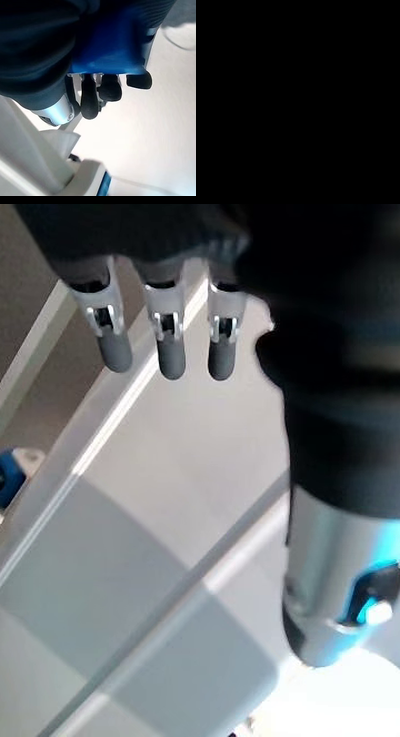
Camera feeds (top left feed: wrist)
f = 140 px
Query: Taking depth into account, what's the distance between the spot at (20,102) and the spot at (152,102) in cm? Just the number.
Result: 64.3
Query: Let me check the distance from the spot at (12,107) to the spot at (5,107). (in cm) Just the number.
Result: 0.8
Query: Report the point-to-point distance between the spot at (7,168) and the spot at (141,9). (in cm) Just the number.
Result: 17.4
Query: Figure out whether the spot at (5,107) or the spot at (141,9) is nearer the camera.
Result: spot at (141,9)
